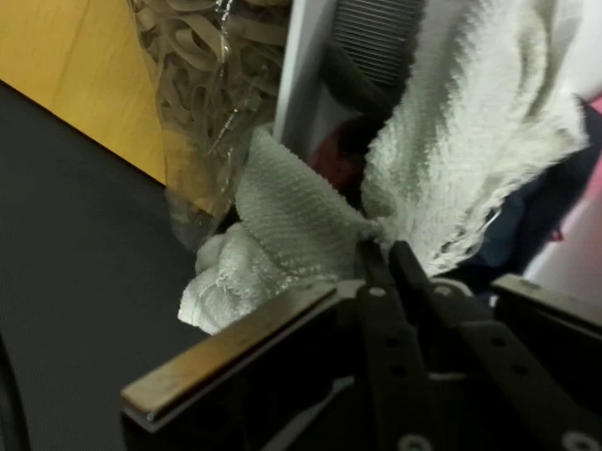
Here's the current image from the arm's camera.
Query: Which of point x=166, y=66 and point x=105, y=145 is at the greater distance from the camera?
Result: Point x=105, y=145 is farther.
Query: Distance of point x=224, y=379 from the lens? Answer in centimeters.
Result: Around 9.3 centimeters.
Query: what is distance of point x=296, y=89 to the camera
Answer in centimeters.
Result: Around 27.5 centimeters.
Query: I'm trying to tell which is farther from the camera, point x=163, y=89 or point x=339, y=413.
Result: Probably point x=163, y=89.
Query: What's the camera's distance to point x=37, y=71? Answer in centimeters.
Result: The camera is 47.1 centimeters from point x=37, y=71.
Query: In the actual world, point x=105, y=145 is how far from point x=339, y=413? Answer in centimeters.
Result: Straight line: 49.0 centimeters.
